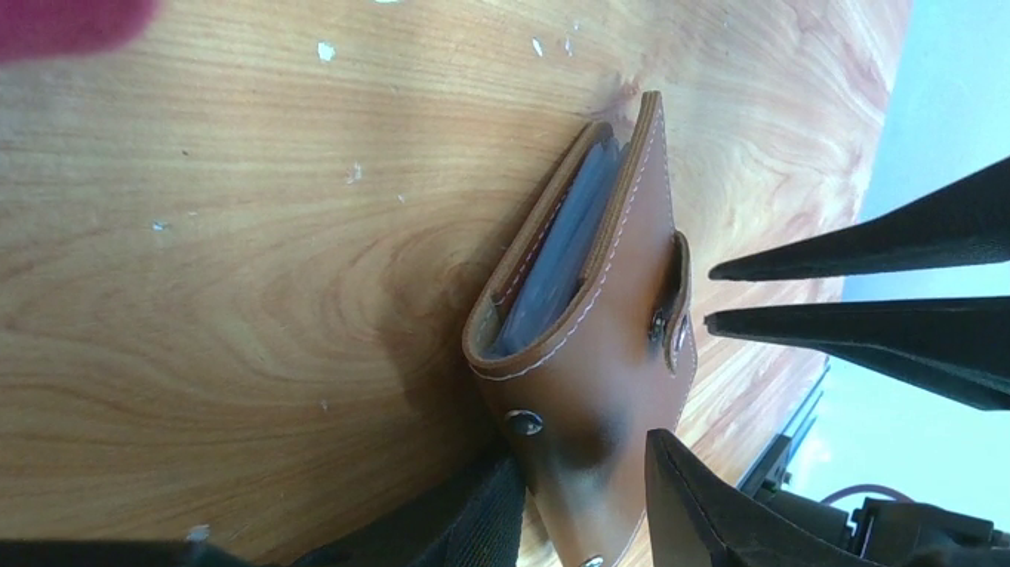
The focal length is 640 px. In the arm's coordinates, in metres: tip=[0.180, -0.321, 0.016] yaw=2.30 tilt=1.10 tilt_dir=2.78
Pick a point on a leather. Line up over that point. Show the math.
Leather: at (603, 373)
Spot straight below the gripper: (578, 441)
Error right in the image ≈ -0.010 m (measured parallel to the ground, though from here the point appears right of the landing spot)
Error up in the image ≈ 0.025 m
Image right, in the arm's axes = (cos(yaw), sin(yaw)) = (cos(2.30), sin(2.30)) = (-0.666, 0.746)
Image up, in the arm's axes = (-sin(yaw), cos(yaw)) = (-0.746, -0.666)
Move = error right * image right + error up * image up = -0.010 * (-0.666, 0.746) + 0.025 * (-0.746, -0.666) = (-0.012, -0.024) m
New position = tip + move = (0.180, -0.321) + (-0.012, -0.024) = (0.168, -0.345) m
Length of the move = sqrt((-0.012)^2 + (-0.024)^2) = 0.027 m
Lined up already (within 0.02 m)? 0.027 >= 0.02, so no
